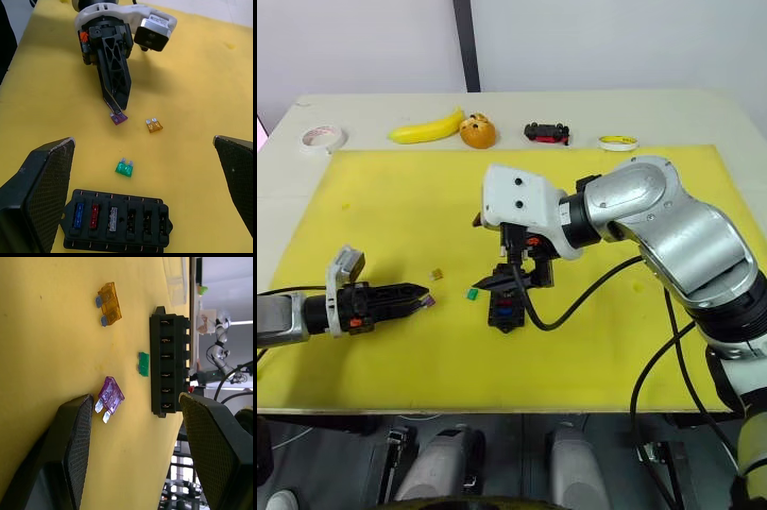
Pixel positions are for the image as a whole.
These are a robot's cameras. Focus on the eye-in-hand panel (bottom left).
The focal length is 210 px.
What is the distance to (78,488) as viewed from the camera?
67 mm

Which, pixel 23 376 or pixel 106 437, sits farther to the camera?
pixel 106 437

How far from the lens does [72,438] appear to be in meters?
0.06

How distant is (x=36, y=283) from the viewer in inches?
2.65

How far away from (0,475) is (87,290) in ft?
0.27

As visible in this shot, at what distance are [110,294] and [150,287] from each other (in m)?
0.11

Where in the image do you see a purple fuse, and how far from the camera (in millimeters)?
[111,397], 109 millimeters

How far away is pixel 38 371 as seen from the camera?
0.07 meters

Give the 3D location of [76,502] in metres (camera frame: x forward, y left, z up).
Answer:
(0.064, 0.016, -0.037)

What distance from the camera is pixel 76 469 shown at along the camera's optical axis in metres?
0.06

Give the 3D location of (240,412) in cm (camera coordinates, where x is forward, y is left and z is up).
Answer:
(37.8, -20.2, -5.1)

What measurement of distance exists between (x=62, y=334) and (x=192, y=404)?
59 mm

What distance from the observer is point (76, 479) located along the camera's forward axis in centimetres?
6.4

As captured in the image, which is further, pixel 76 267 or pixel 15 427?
pixel 76 267

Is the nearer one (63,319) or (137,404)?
(63,319)

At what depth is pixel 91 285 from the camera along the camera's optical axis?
99 millimetres

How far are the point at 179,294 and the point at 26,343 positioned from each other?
0.885 ft

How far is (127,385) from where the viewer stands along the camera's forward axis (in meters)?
0.14
